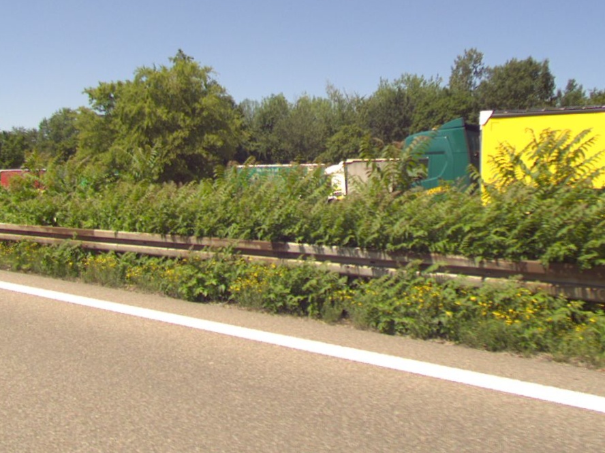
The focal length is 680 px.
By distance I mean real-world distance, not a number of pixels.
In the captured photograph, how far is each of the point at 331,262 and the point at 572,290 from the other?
8.66 ft

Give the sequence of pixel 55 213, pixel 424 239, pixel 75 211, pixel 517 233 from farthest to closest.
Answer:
pixel 55 213, pixel 75 211, pixel 424 239, pixel 517 233

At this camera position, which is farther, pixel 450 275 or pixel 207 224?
pixel 207 224

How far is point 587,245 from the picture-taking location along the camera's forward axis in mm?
6182

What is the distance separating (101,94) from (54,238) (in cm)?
4198

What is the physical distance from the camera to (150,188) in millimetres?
11709

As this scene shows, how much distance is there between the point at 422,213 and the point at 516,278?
4.40ft

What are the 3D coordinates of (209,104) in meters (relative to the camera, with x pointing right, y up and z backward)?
(-6.07, 7.75, -43.50)

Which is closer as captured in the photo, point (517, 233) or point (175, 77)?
point (517, 233)

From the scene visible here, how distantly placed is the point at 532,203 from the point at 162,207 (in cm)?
541

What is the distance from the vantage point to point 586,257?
6258mm

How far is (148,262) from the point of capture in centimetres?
960

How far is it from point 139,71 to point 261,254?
40.1 meters

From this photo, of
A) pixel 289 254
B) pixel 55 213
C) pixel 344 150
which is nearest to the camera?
pixel 289 254

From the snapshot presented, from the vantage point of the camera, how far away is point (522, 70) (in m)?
75.5

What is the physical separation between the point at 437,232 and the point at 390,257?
566 mm

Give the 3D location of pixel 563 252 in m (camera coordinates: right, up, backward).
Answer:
(2.31, -0.21, -6.17)

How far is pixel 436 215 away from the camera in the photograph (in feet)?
24.5

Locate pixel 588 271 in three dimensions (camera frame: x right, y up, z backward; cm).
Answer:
(247, -37, -604)

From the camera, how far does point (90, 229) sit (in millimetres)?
10875

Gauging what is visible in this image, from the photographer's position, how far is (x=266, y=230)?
8.75 metres

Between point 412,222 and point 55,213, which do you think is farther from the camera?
point 55,213

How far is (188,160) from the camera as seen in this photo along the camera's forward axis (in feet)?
154
